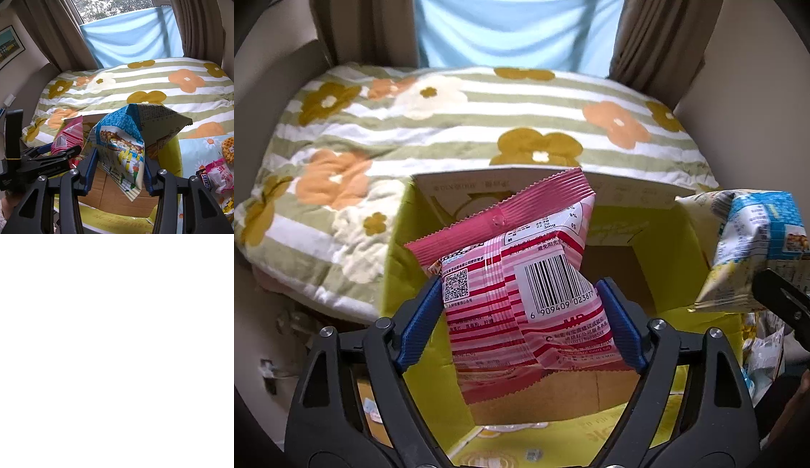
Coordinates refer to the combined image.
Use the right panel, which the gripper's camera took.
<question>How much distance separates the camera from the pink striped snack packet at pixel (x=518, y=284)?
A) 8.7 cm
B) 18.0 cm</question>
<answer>A</answer>
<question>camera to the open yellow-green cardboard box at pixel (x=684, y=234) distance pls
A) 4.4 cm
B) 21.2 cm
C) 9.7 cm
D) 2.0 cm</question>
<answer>B</answer>
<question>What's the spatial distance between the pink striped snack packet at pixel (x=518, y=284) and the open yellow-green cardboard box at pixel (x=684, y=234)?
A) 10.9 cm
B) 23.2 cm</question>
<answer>B</answer>
